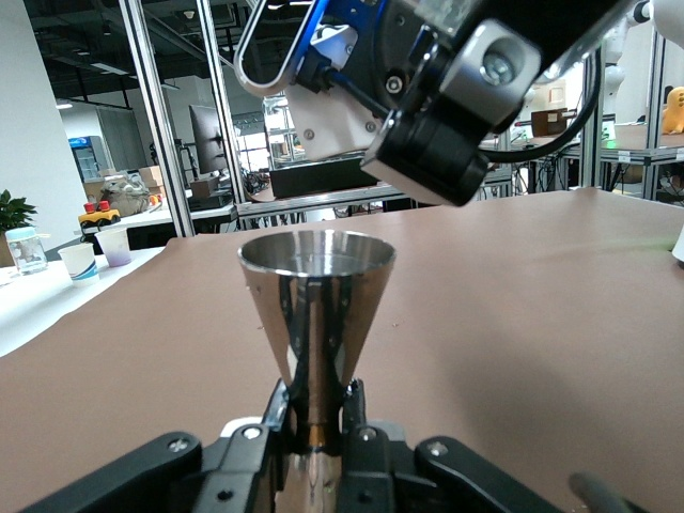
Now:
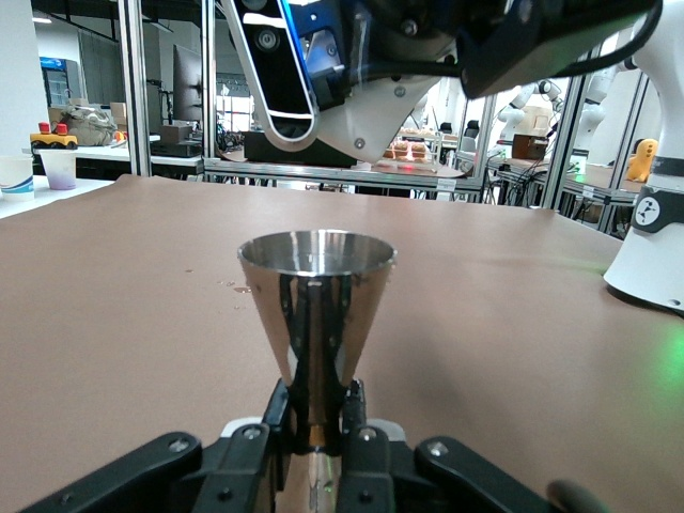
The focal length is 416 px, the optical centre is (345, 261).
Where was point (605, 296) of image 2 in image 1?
[679, 274]
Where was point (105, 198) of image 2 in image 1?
[160, 266]
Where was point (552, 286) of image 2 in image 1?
[618, 274]
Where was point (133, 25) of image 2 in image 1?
[155, 101]
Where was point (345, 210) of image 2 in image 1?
[382, 231]
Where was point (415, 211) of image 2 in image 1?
[451, 217]
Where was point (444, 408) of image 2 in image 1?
[548, 430]
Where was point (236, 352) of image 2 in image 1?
hidden
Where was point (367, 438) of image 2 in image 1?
on the gripper
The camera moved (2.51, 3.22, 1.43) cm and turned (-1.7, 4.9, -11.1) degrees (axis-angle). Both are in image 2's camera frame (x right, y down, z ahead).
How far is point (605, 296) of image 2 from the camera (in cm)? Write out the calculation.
Same point in image 1: (679, 274)
Lens distortion: small
Without the rotation = (679, 274) rotated by (1.7, -4.9, 11.1) degrees = (617, 318)
Parallax in y = 318 - 296 = 22 px
Pixels from centre = 318 - 261 = 57 px
Depth = (focal length * move down - pixels from centre * move ahead) / parallax = (416 * 3.22 - 57 * 1.43) / 22 = (1339.52 - 81.51) / 22 = 1258.01 / 22 = 57.2 cm
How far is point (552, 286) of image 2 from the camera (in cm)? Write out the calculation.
Same point in image 1: (618, 274)
Lens distortion: small
Without the rotation = (618, 274) rotated by (1.7, -4.9, 11.1) degrees = (563, 308)
Parallax in y = 308 - 286 = 22 px
Pixels from centre = 308 - 261 = 47 px
Depth = (focal length * move down - pixels from centre * move ahead) / parallax = (416 * 3.22 - 47 * 1.43) / 22 = (1339.52 - 67.21) / 22 = 1272.31 / 22 = 57.8 cm
